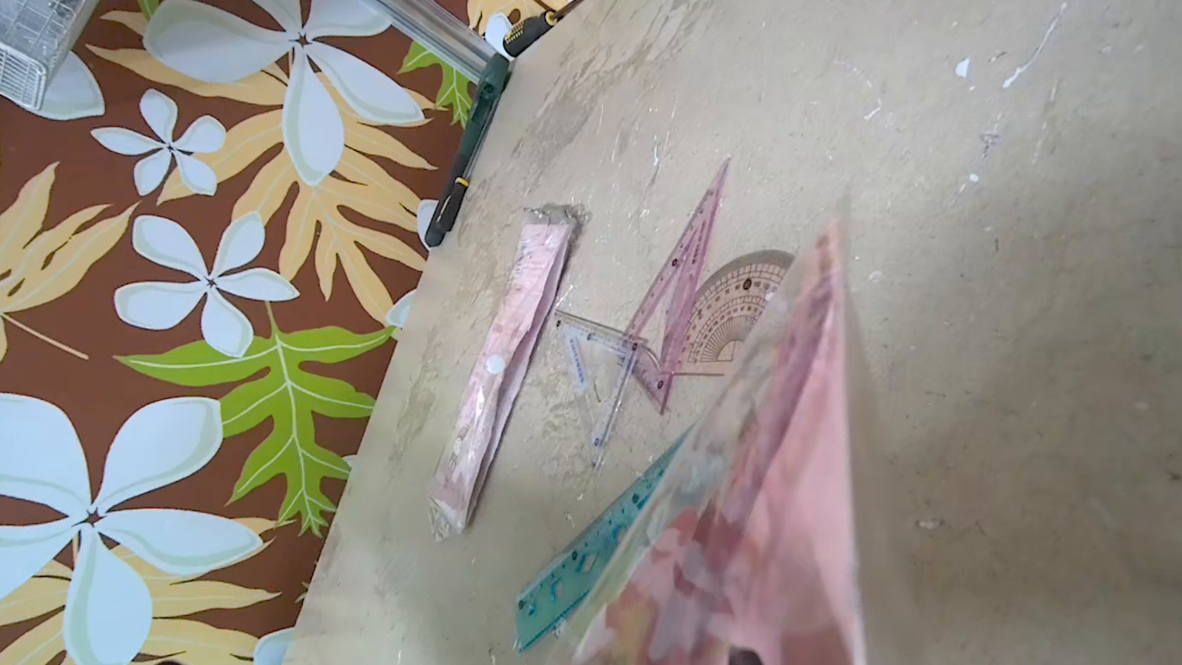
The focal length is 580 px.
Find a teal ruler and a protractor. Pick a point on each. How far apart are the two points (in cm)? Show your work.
Teal ruler: at (564, 584), depth ≈ 29.9 cm
Protractor: at (731, 300), depth ≈ 27.5 cm
Difference in the image plane ≈ 15.7 cm
Depth difference = 29.9 - 27.5 = 2.4 cm
Distance = √(difference in the image plane² + depth difference²) = √(15.7² + 2.4²) = 15.9 cm
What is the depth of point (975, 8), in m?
0.23
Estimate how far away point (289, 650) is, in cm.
60.6
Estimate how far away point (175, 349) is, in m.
0.59
